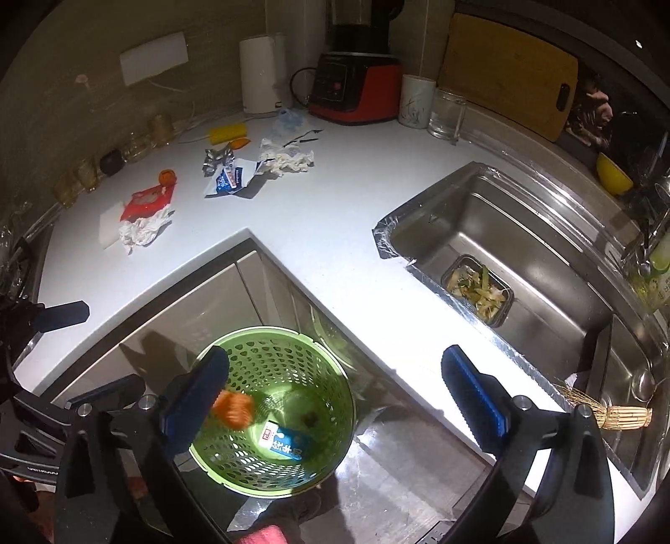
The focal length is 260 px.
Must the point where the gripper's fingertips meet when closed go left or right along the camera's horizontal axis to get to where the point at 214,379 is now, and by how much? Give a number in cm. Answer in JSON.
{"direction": "left", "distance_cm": 4.9}

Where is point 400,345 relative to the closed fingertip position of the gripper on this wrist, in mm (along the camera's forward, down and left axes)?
(94, 26, -58)

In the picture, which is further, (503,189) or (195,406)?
(503,189)

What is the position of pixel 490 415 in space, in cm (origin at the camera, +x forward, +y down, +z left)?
(6.3, 4.5, -5.0)

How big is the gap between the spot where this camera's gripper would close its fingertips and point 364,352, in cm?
11.1

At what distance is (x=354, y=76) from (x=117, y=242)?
578mm

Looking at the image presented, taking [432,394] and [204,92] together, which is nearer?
[432,394]

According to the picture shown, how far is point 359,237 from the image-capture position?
30.4 cm

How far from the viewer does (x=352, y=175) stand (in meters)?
0.393

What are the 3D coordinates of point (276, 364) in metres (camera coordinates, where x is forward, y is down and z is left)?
(0.485, 0.178, 0.115)

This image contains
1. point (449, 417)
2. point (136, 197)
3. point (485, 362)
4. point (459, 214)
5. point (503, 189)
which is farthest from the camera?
point (459, 214)

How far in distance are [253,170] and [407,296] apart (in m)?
0.265

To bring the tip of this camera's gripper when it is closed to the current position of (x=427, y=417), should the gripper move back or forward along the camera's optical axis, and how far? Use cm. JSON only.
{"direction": "forward", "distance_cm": 7.5}

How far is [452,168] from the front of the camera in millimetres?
433

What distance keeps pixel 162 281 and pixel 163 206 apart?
0.513 ft

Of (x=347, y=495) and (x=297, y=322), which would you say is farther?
(x=347, y=495)

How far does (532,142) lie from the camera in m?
0.414

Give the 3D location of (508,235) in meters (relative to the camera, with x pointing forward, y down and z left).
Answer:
(0.491, -0.091, -0.402)

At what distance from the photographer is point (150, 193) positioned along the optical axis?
0.374 meters

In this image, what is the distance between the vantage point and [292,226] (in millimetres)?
316

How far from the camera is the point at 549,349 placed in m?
0.409

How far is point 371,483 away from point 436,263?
763mm

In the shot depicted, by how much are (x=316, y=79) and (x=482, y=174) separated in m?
0.467

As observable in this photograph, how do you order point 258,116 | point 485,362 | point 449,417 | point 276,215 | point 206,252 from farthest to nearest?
point 258,116 > point 276,215 > point 206,252 > point 485,362 > point 449,417

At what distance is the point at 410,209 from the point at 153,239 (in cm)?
37.2

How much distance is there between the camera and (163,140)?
1.742 ft

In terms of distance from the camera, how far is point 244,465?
349 mm
